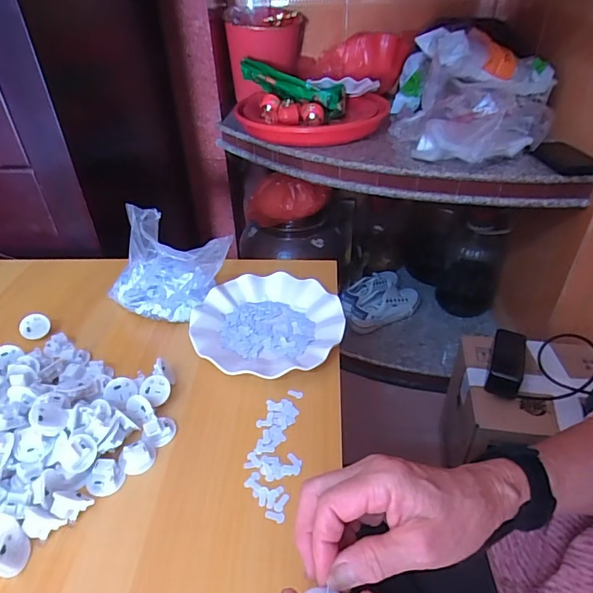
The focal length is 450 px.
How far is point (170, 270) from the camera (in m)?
0.526
